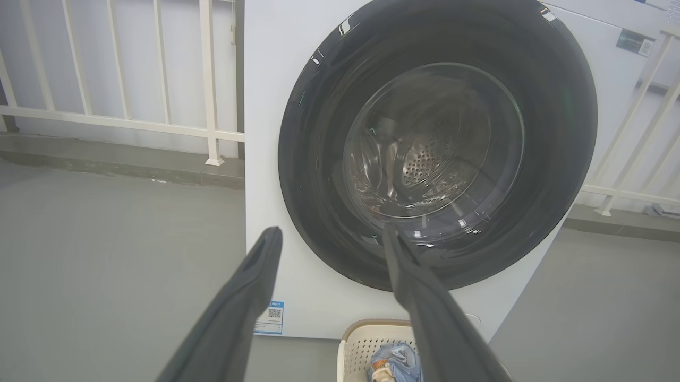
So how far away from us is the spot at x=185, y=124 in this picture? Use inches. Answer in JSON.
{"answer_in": 49.4}

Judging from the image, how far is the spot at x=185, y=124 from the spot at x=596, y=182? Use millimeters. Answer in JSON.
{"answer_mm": 2168}

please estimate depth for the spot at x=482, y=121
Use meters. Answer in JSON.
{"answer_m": 0.418}

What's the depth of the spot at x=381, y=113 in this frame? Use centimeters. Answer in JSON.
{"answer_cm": 40.6}

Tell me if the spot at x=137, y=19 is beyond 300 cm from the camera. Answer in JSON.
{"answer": false}

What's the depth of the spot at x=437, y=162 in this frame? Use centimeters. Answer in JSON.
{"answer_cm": 46.7}

